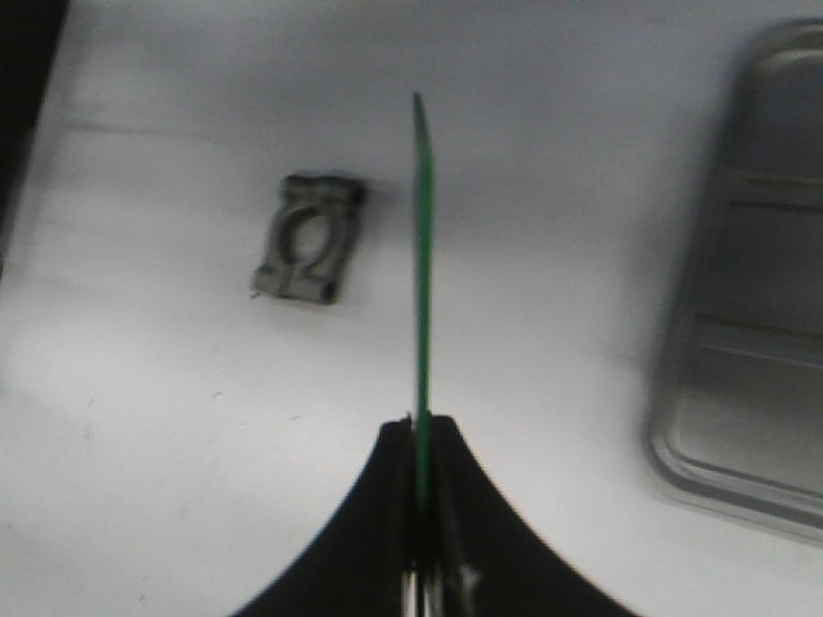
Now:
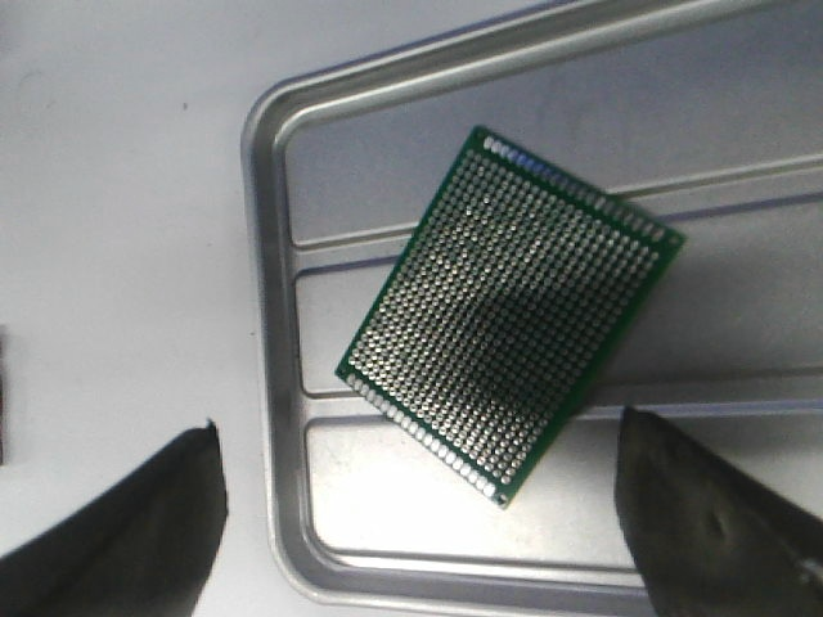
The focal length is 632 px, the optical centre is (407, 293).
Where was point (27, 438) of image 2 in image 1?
[366, 285]
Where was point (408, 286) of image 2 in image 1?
out of view
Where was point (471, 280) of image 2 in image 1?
out of view
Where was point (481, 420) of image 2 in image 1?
out of view
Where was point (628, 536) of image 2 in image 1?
on the gripper
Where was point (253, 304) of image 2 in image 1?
[668, 220]
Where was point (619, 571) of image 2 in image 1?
out of view
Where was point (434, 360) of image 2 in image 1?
out of view
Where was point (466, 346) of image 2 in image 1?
out of view
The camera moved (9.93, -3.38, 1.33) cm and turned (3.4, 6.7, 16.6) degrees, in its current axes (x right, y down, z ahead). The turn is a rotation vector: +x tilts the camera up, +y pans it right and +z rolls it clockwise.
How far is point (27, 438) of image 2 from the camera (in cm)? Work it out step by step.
In image 1: (366, 285)
Lens distortion: small
Corrected for the turn = (366, 285) rotated by (-3.4, -6.7, -16.6) degrees = (297, 345)
Disparity in x = 297 - 27 = 270 px
Pixels from centre = 297 - 407 = -110 px
Depth = (focal length * move right - pixels from centre * move ahead) / disparity = (632 * 9.93 - (-110) * 1.33) / 270 = (6275.76 - (-146.3)) / 270 = 6422.06 / 270 = 23.8 cm
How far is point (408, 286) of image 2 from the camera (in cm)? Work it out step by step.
In image 1: out of view, so can't triangulate
Depth by eye: about 17.7 cm
